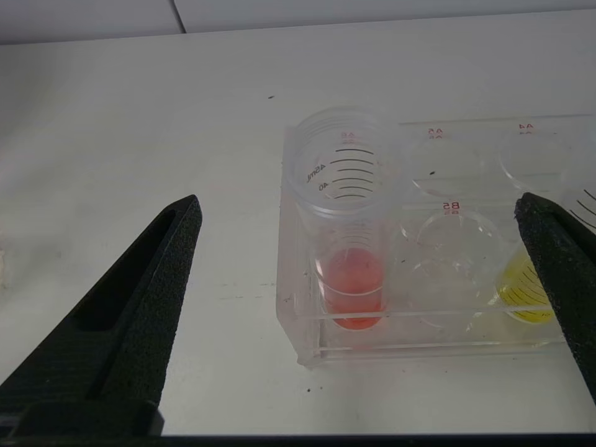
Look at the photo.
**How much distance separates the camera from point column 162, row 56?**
Approx. 31.9 cm

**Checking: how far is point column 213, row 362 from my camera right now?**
Approx. 20.0 cm

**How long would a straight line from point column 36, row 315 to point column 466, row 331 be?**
Approx. 22.4 cm

